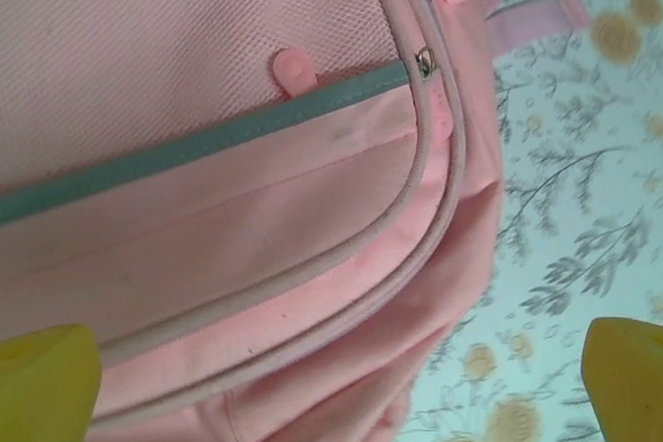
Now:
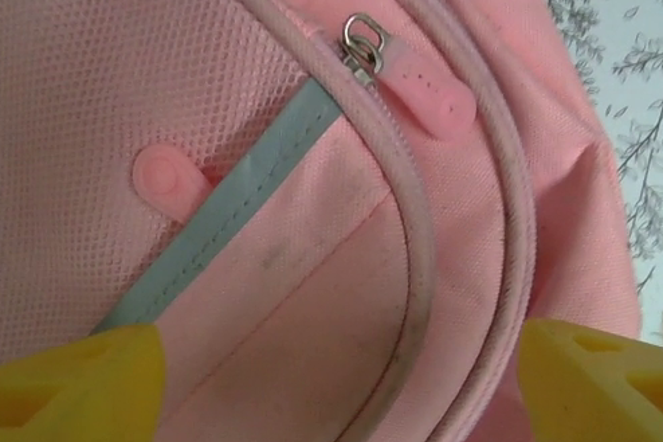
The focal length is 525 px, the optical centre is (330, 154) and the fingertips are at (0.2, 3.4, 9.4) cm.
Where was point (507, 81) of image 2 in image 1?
[469, 128]
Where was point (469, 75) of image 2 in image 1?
[454, 114]
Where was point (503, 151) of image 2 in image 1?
[456, 159]
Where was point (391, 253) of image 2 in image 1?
[405, 159]
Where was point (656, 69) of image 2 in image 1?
[517, 197]
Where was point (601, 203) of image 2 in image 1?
[489, 219]
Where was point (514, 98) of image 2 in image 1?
[469, 139]
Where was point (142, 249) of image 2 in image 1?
[251, 103]
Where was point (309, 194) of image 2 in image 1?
[378, 111]
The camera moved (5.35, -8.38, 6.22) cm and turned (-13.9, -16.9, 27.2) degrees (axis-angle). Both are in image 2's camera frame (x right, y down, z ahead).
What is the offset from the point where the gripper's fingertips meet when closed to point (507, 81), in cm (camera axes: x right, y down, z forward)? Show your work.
Same point in image 1: (469, 128)
Lens distortion: small
With the camera's turn undone = (469, 128) rotated by (13.9, 16.9, -27.2) degrees = (596, -128)
Shift in y = -128 - 81 = -209 px
Pixels from centre = -128 - 154 = -282 px
Depth = (focal length * move down - pixels from centre * move ahead) / shift = (525 * (-8.38) - (-282) * 6.22) / (-209) = (-4399.5 - (-1754.04)) / (-209) = -2645.46 / (-209) = 12.7 cm
Right of the camera = (x - centre x) * depth / focal length = (507 - 330) * 12.7 / 525 = 4.3 cm
Down from the camera = (y - centre y) * depth / focal length = (81 - 154) * 12.7 / 525 = -1.8 cm
From the fingertips = (right, down, depth) - fingertips = (4.3, -1.8, 12.7) - (0.2, 3.4, 9.4) = (4.1, -5.2, 3.3) cm
Between the fingers? no
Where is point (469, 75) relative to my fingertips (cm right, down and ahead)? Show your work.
Same point in image 1: (454, 114)
Lens distortion: small
With the camera's turn undone = (454, 114) rotated by (13.9, 16.9, -27.2) degrees = (571, -133)
Shift in y = -133 - 75 = -208 px
Pixels from centre = -133 - 154 = -287 px
Depth = (focal length * move down - pixels from centre * move ahead) / shift = (525 * (-8.38) - (-287) * 6.22) / (-208) = (-4399.5 - (-1785.14)) / (-208) = -2614.36 / (-208) = 12.6 cm
Right of the camera = (x - centre x) * depth / focal length = (469 - 330) * 12.6 / 525 = 3.3 cm
Down from the camera = (y - centre y) * depth / focal length = (75 - 154) * 12.6 / 525 = -1.9 cm
From the fingertips = (right, down, depth) - fingertips = (3.3, -1.9, 12.6) - (0.2, 3.4, 9.4) = (3.1, -5.3, 3.2) cm
Between the fingers? no
